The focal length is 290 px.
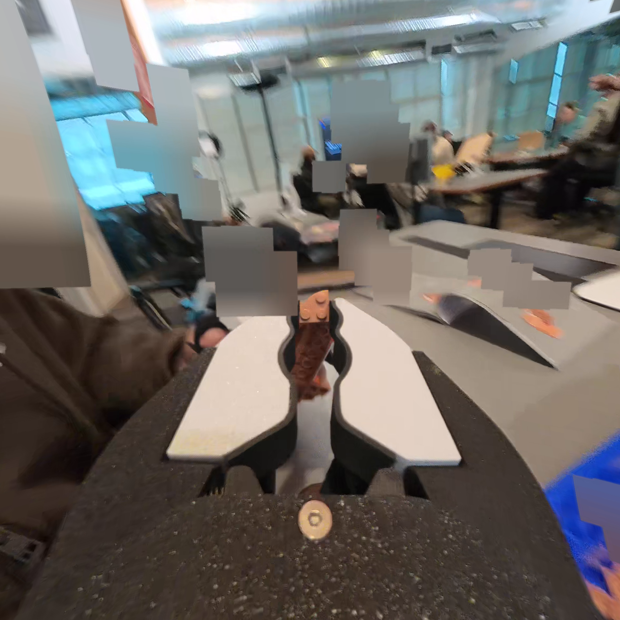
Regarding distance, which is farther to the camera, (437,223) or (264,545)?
(437,223)

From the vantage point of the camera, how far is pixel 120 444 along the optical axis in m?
0.07

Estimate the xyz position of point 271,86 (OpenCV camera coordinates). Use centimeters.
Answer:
(-38.0, -225.3, 300.8)

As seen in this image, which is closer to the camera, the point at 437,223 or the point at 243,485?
the point at 243,485

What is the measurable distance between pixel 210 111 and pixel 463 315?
6037 mm

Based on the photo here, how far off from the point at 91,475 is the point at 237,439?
0.03m

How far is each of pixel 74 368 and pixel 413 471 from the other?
393mm

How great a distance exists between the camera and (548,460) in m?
0.20

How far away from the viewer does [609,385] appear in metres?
0.25

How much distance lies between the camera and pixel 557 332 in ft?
1.01

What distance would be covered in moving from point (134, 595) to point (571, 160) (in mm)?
4132

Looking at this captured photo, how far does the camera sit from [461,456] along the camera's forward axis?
0.06 m

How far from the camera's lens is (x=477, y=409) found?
74 mm

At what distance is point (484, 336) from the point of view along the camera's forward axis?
0.35 metres

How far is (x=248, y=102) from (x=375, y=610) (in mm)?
6380

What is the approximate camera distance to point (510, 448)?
64mm

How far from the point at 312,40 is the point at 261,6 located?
0.98 metres

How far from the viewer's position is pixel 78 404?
1.001 ft

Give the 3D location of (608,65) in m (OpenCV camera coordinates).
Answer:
(4.825, -3.934, 4.676)

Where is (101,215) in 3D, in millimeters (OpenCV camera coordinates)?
(-2817, -1266, 3986)

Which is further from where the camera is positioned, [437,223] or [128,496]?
[437,223]
